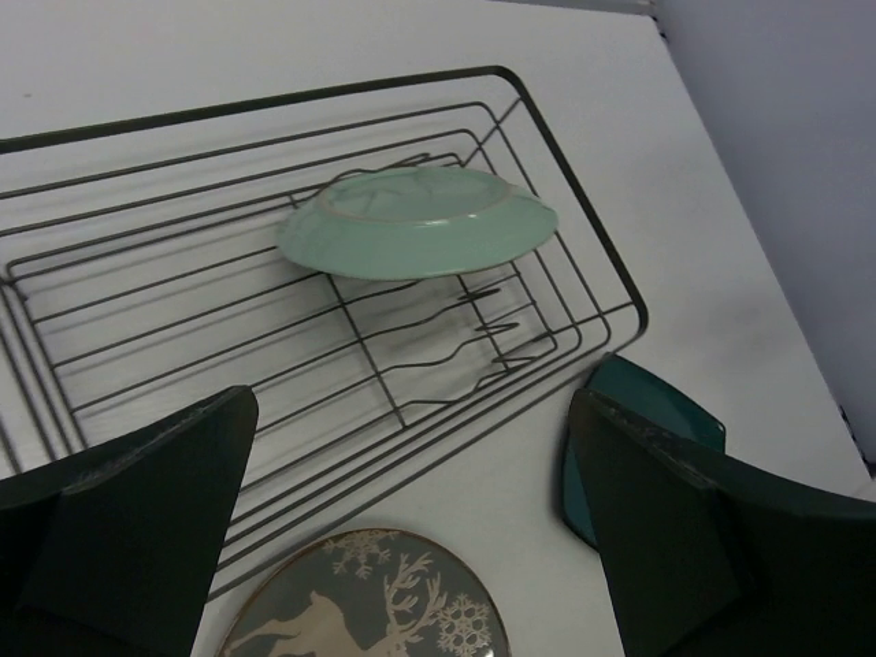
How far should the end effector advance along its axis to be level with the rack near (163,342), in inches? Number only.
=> 5.9
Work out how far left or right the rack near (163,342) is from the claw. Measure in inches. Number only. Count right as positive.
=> -7.2
